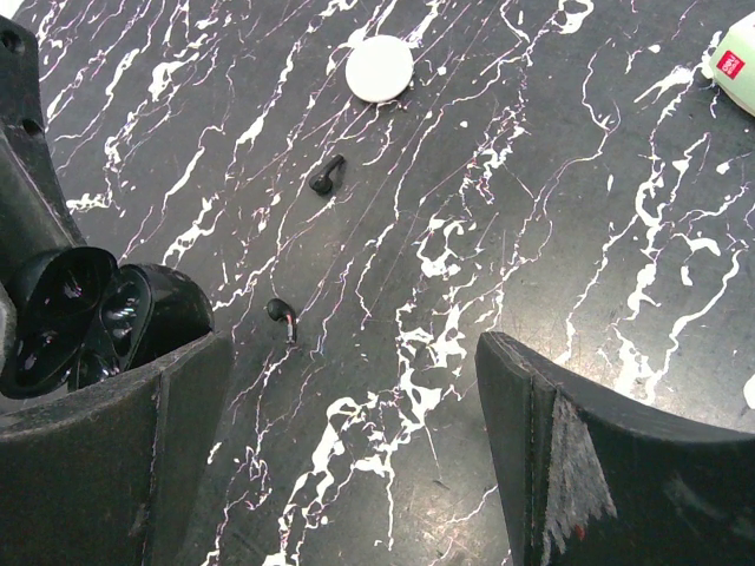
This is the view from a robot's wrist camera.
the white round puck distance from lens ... 13.2 inches.
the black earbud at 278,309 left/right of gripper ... Left.
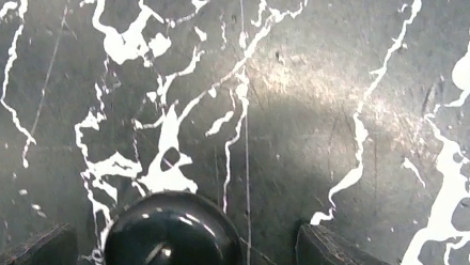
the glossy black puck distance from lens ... 5.5 inches.
